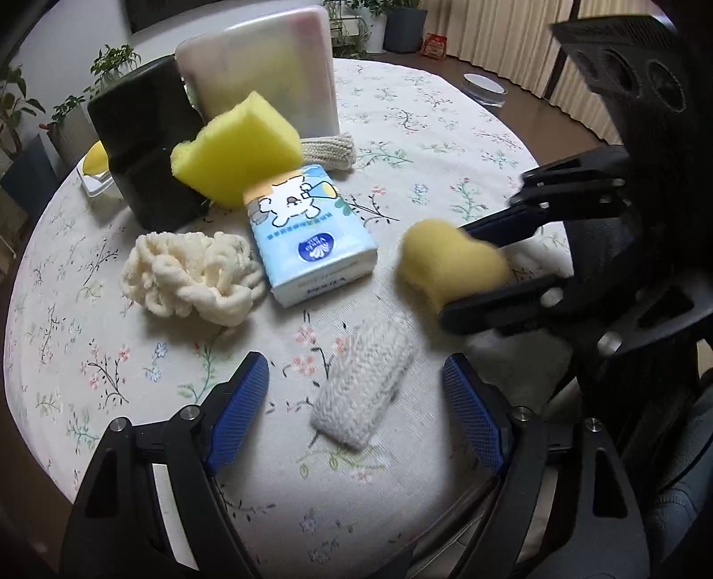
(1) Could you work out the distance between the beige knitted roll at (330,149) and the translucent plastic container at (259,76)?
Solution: They're about 7.4 centimeters apart.
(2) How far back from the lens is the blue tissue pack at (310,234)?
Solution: Maybe 12.8 centimeters.
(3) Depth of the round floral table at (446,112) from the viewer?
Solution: Its depth is about 26.3 centimeters.
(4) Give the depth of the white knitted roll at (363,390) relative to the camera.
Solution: About 9.8 centimeters.
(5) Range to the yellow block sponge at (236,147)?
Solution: It's 12.8 centimeters away.
